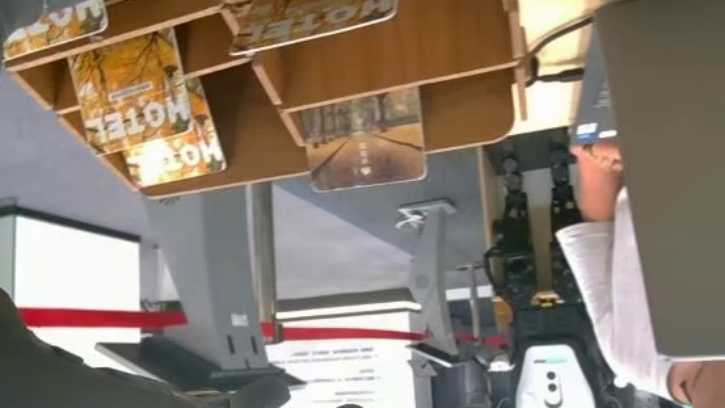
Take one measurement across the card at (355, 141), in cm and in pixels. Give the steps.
Actual size ≈ 5.3 cm
Edges: (307, 149), (423, 132)
Size in the image = √((423 - 307)² + (149 - 132)²) = 117 px
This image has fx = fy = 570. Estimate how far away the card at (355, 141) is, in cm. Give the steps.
Distance from the camera = focal length · actual size / size in the image = 570 · 5.3 / 117 = 25.8 cm
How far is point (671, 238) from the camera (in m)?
0.295
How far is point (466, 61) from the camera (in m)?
0.220
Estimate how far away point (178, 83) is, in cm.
22.8
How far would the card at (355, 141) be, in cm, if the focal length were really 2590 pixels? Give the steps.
Distance from the camera = focal length · actual size / size in the image = 2590 · 5.3 / 117 = 117.3 cm
